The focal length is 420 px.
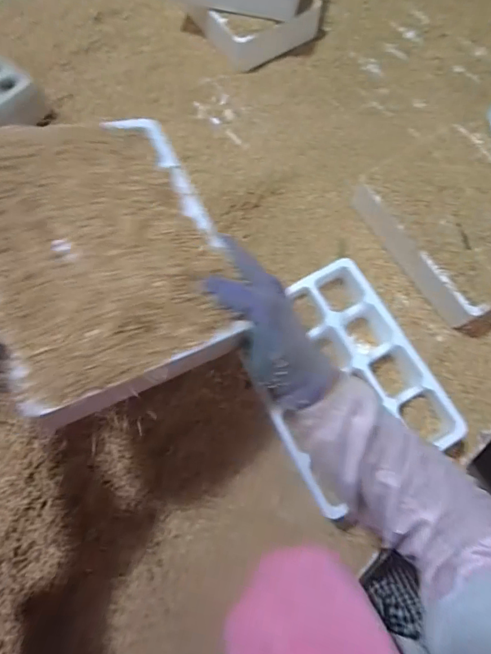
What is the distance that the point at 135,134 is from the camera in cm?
38.9

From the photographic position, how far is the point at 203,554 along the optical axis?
1.724 feet

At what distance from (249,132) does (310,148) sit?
115mm

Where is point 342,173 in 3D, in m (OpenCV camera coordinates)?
(0.157, -0.252, 0.640)

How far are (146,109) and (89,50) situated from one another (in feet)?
0.619

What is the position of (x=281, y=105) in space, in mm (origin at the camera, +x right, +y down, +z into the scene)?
(63, -397, 686)

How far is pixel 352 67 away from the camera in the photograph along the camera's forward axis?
2.344 feet

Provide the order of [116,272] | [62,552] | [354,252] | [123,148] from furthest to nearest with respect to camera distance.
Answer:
[354,252]
[62,552]
[123,148]
[116,272]

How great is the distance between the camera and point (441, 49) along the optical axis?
72.1 cm

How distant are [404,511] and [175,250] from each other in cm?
27.4

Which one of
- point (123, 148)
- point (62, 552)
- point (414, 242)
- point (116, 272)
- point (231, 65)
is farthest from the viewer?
point (231, 65)

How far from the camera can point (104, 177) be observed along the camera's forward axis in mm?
355

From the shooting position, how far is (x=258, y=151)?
66.4 cm

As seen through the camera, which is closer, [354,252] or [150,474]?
[150,474]

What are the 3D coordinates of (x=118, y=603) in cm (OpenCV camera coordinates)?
(-12.9, 27.2, 48.3)

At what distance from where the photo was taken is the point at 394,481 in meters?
0.352

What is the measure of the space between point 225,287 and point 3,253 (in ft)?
0.555

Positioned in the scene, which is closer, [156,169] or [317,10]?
[156,169]

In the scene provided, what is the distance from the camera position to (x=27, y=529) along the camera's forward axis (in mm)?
477

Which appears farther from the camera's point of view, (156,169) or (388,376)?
(388,376)

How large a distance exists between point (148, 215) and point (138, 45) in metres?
0.592

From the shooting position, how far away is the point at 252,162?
25.23 inches

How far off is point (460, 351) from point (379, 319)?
0.146 metres
